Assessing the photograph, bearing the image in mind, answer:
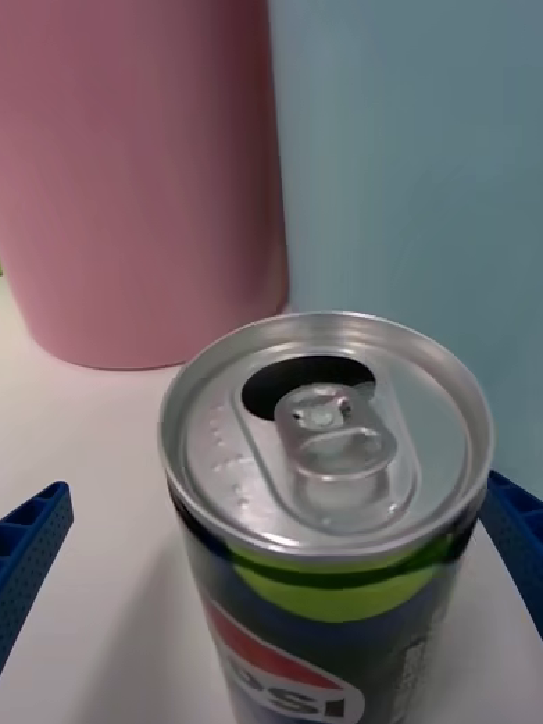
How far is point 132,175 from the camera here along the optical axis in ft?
0.68

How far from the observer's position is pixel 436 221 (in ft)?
0.44

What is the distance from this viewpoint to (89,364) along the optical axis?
0.27 meters

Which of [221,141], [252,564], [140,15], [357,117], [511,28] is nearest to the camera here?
[252,564]

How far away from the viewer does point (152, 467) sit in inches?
8.51

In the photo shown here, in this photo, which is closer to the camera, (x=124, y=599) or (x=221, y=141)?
(x=124, y=599)

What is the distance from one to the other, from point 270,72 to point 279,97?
72mm

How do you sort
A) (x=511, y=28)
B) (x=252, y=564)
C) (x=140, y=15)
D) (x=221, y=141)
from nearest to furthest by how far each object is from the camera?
(x=252, y=564) → (x=511, y=28) → (x=140, y=15) → (x=221, y=141)

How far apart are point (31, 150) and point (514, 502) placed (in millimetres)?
198

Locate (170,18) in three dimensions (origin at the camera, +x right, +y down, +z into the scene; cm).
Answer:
(-3.4, -11.6, 17.8)

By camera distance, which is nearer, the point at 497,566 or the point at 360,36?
the point at 360,36

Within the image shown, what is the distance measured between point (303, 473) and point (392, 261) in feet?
0.28

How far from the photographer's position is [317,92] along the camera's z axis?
13.6 cm

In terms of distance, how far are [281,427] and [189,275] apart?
0.534 feet

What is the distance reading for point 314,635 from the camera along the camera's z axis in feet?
0.27

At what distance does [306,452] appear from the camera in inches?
3.30

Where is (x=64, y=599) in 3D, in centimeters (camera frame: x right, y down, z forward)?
(-6.6, 7.6, 17.6)

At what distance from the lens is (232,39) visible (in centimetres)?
19.3

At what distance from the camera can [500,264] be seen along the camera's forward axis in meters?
0.13

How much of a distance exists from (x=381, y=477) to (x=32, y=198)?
193 millimetres

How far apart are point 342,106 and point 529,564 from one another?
11.1 cm

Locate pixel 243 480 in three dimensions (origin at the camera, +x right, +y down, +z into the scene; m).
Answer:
(-0.004, 0.017, 0.081)

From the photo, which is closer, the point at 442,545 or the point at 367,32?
the point at 442,545
